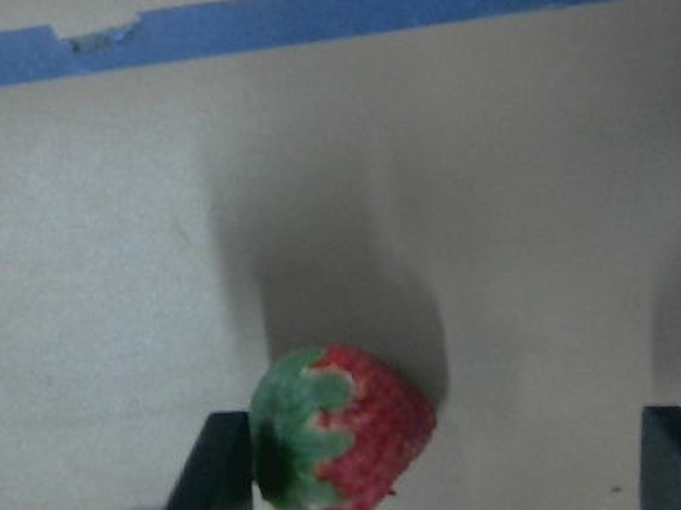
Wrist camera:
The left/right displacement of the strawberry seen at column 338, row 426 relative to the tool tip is 0.8 inches left.
